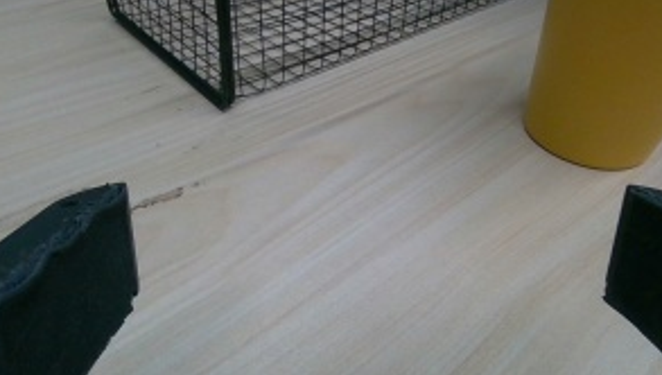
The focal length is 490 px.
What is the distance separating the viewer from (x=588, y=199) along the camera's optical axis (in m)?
0.204

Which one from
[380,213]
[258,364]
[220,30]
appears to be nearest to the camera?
[258,364]

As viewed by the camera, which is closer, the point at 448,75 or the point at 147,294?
the point at 147,294

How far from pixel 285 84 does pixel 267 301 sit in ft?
0.460

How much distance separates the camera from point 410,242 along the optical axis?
7.24 inches

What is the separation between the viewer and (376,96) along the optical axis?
0.854 feet

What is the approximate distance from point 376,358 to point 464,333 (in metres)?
0.030

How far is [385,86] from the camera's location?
0.267 meters

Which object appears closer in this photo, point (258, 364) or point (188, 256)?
point (258, 364)

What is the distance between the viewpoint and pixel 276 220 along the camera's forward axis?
0.190m

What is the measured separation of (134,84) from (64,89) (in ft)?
0.117

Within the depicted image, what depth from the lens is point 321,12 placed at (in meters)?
0.337

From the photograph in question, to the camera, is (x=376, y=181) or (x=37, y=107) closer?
(x=376, y=181)

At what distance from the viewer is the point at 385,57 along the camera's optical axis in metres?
0.295

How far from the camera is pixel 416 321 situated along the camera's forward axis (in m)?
0.159

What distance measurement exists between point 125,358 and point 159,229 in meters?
0.053

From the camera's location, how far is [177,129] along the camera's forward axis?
0.232 metres

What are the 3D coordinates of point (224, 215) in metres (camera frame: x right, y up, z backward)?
(-0.041, -0.011, -0.192)

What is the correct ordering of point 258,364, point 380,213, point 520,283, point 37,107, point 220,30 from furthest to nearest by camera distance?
point 37,107, point 220,30, point 380,213, point 520,283, point 258,364

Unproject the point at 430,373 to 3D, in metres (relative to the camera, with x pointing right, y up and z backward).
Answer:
(0.029, -0.054, -0.146)

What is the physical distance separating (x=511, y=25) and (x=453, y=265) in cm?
22.5

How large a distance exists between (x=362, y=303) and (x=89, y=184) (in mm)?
124

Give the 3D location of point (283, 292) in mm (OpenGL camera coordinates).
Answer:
(-16, -35, -166)
